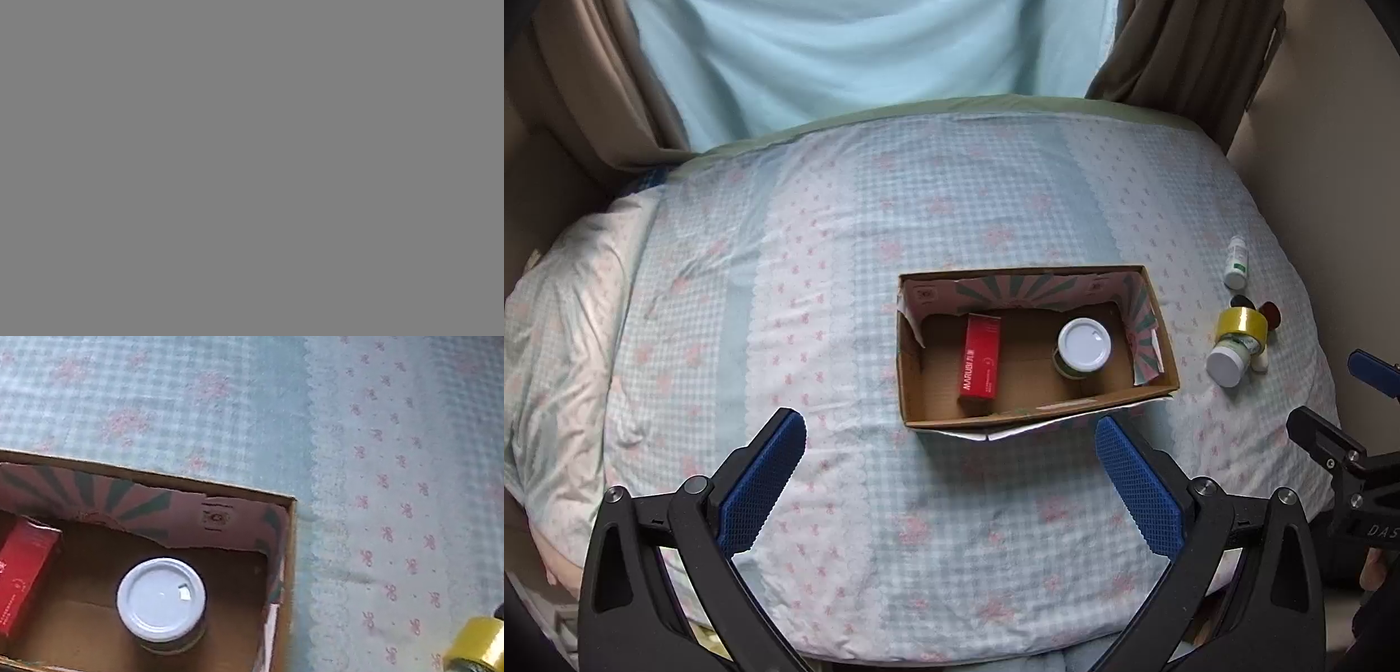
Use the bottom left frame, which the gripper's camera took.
required jaw opening for the white-lidded jar near x=161, y=602 (m) = 0.070
depth to the red carton near x=13, y=586 (m) = 0.417
